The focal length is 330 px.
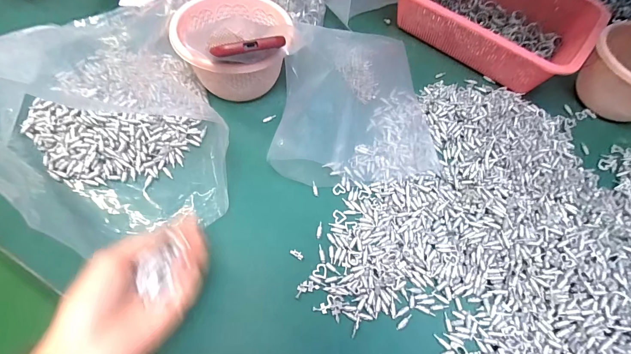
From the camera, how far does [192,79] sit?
1.531 ft

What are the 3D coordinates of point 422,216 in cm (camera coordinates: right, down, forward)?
(12.6, 4.6, 38.8)

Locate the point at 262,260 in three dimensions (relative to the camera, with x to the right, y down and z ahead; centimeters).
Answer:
(-5.6, 8.8, 34.5)

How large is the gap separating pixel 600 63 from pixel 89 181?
71.4cm

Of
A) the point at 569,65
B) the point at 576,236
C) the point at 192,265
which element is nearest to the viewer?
the point at 192,265

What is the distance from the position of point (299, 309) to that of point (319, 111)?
21.4 cm

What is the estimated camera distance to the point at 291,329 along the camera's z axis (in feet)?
1.038

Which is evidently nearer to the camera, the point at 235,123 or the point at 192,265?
the point at 192,265

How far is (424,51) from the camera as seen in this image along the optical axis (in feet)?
1.879

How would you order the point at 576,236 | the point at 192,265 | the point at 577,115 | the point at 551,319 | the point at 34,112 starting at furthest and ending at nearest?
the point at 577,115, the point at 34,112, the point at 576,236, the point at 551,319, the point at 192,265

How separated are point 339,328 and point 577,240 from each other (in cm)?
28.1

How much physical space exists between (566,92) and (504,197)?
0.296 meters

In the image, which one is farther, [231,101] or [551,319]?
[231,101]

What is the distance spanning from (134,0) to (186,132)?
32.0 cm

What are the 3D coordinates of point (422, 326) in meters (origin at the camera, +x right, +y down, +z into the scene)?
(0.107, 0.149, 0.327)

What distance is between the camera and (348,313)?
1.072 feet

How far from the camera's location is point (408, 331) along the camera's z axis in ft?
1.064

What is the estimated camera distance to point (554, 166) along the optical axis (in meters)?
0.424

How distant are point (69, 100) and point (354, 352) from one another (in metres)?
0.435

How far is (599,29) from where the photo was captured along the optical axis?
50.1 centimetres

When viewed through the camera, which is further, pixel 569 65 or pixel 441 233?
pixel 569 65

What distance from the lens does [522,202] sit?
1.283 feet

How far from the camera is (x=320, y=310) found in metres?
0.327
